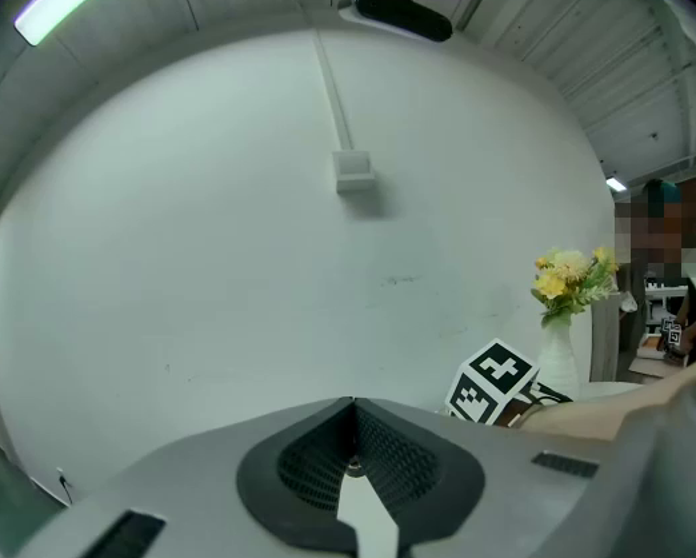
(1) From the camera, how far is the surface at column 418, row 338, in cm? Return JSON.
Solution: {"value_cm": 43.0}
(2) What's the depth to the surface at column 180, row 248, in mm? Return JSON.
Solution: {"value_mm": 398}
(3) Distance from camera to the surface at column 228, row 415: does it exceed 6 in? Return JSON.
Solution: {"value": true}
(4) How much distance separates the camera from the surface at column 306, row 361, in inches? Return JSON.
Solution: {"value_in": 15.6}
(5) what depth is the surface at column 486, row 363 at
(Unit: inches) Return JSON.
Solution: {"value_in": 7.0}
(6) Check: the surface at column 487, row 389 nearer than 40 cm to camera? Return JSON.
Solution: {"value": true}
